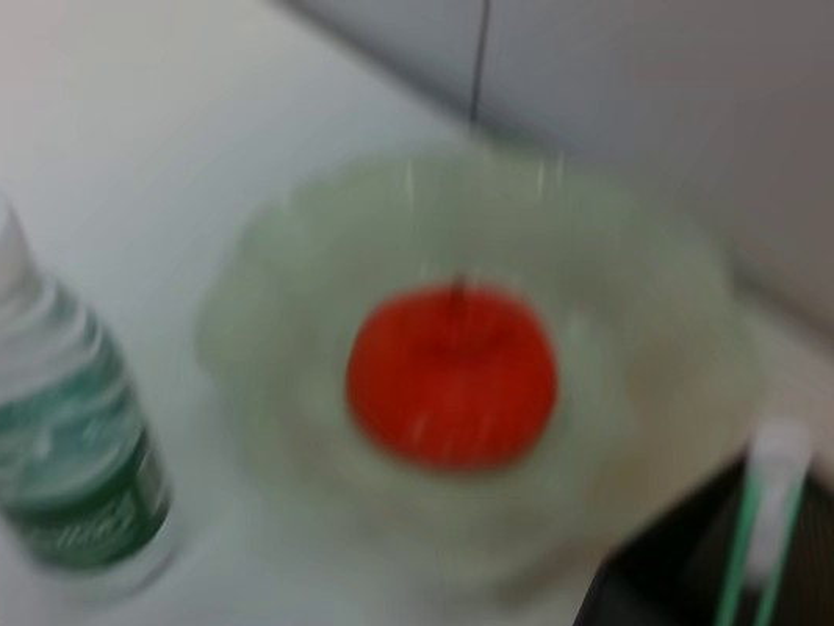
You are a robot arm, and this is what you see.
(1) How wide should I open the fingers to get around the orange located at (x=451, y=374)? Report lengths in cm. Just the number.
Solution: 8.2
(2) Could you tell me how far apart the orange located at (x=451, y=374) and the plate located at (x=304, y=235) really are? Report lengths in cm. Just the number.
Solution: 10.3
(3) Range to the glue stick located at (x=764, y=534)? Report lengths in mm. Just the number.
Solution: 262
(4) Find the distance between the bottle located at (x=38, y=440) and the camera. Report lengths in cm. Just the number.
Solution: 27.5
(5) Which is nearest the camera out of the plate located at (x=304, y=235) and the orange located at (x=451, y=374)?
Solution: orange
